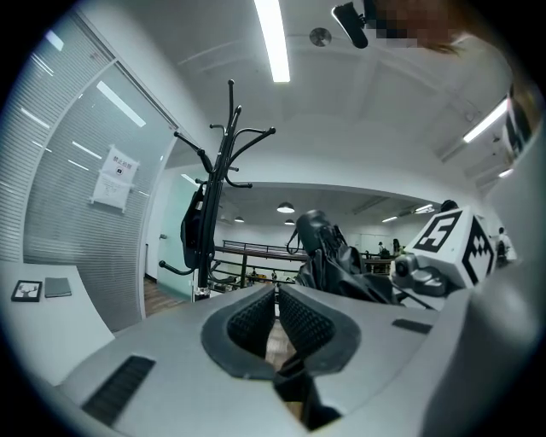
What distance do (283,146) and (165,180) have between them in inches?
92.69

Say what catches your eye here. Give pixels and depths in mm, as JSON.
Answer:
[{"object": "umbrella", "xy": [330, 250], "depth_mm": 132}]

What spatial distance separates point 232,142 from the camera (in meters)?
0.44

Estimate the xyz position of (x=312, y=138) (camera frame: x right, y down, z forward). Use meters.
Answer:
(0.707, -1.489, 2.102)

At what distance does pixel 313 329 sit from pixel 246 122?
9.980ft

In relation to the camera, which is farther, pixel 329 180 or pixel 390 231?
pixel 390 231

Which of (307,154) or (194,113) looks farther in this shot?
(307,154)

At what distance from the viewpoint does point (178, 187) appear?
2.02 meters

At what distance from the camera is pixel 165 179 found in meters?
2.00

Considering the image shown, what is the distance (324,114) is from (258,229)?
13.070 ft

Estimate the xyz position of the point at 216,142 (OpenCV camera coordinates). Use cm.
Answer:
(-105.7, -138.7, 202.4)

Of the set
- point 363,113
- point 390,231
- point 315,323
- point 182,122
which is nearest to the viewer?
point 315,323

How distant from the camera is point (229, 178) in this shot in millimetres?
2216

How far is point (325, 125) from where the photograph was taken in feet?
6.88

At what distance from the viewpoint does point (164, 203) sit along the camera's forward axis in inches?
78.24

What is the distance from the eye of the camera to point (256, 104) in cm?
188.7

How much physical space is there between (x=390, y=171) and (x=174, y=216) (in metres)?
3.98

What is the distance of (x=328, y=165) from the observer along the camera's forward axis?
1.99m
